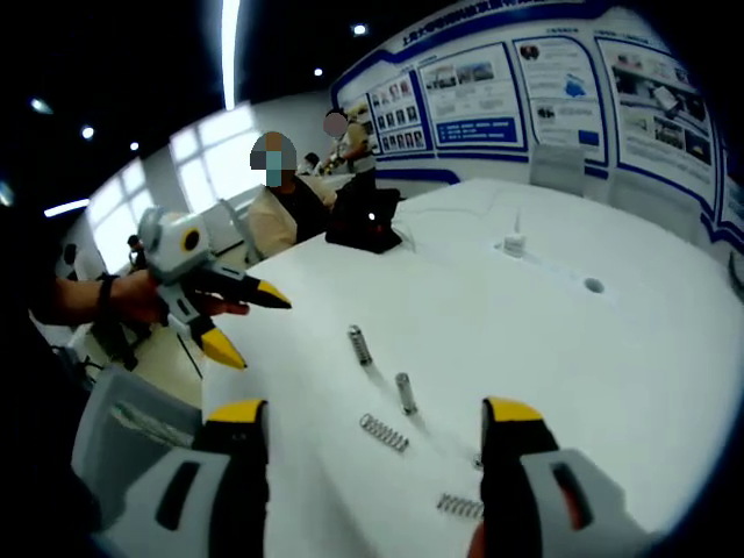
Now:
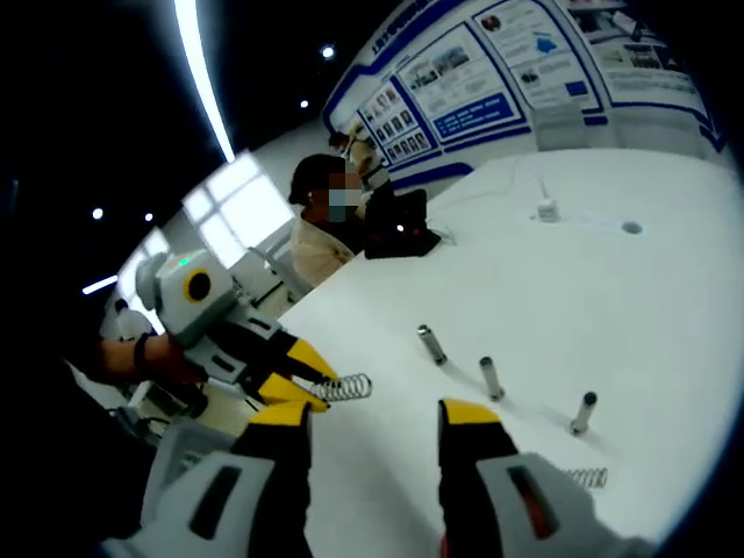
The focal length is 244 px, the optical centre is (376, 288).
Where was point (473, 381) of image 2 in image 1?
[391, 390]
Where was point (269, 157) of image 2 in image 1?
[266, 114]
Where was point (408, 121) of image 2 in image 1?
[412, 117]
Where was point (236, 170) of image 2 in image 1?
[231, 119]
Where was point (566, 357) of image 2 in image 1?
[487, 392]
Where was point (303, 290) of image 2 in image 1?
[260, 255]
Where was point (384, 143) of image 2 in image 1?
[381, 131]
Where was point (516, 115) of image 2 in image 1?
[519, 143]
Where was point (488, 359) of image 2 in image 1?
[405, 376]
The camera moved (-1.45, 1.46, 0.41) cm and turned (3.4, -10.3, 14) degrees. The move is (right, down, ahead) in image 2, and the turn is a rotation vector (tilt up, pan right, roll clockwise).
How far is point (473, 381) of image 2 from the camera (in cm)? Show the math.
In image 1: (391, 390)
Lens distortion: too large to triangulate
Estimated depth ≈ 22.4 cm
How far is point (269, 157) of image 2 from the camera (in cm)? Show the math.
In image 1: (266, 114)
Lens distortion: too large to triangulate
Estimated depth ≈ 370.8 cm
